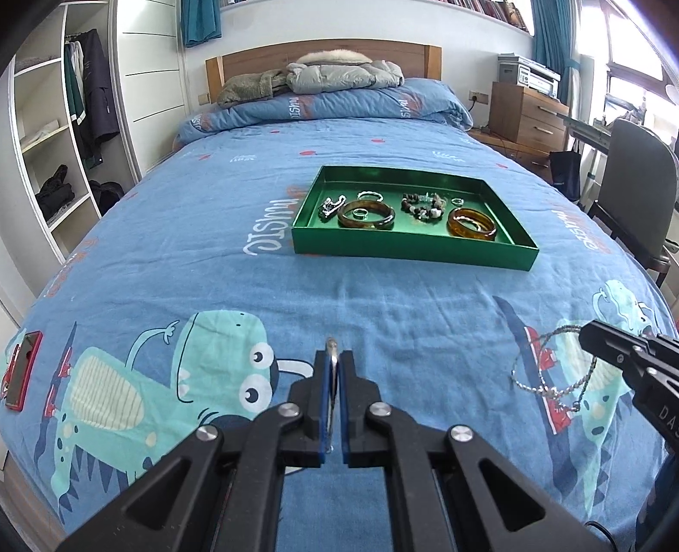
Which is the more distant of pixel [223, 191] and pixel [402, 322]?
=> pixel [223, 191]
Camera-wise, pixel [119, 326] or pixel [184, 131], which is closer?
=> pixel [119, 326]
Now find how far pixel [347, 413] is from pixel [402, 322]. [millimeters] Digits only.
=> 163
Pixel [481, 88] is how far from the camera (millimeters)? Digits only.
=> 1400
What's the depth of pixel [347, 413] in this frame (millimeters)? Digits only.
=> 79
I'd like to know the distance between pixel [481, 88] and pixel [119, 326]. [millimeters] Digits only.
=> 2309
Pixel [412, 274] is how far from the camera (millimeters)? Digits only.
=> 275
